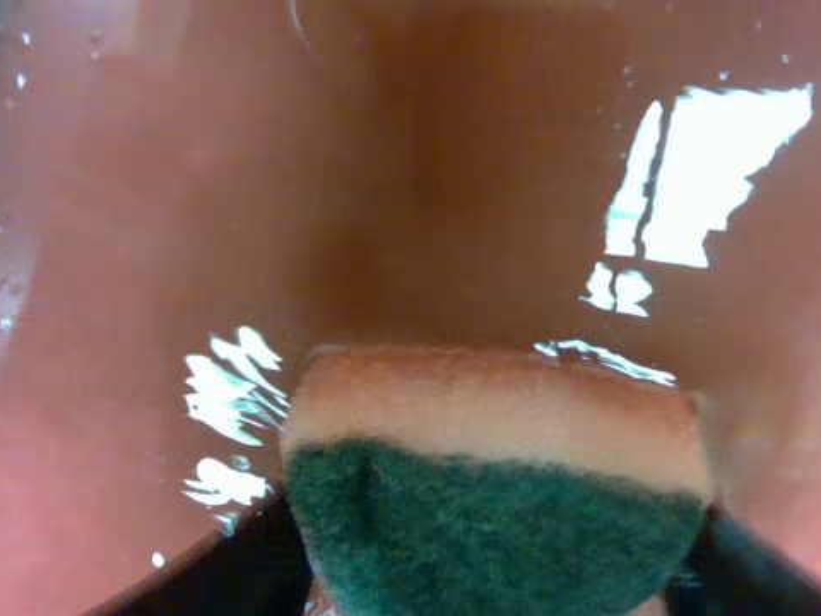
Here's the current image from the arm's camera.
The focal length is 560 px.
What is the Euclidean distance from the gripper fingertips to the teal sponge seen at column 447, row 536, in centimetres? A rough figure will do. 3 cm
